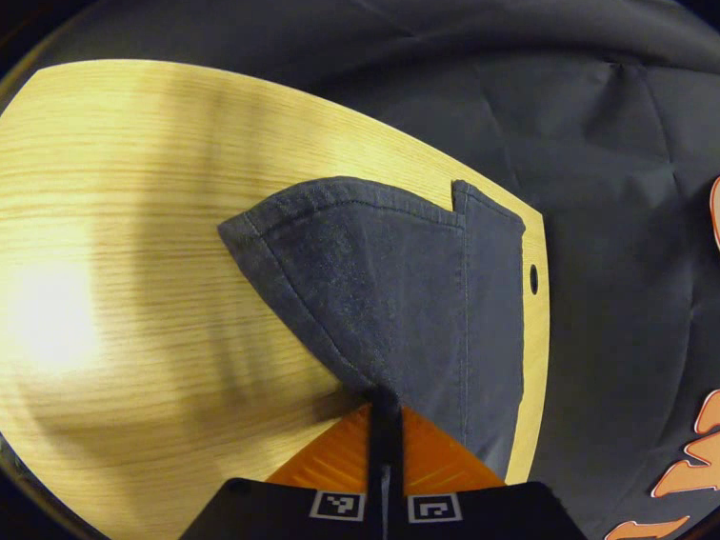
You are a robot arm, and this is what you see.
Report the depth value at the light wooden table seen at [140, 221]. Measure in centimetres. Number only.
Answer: 10.1
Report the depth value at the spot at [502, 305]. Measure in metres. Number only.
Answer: 0.350
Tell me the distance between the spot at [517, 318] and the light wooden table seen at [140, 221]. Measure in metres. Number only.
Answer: 0.449
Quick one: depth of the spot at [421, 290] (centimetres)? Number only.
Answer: 22.6
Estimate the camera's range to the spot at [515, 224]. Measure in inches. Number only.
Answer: 15.9
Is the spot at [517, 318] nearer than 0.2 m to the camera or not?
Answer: no
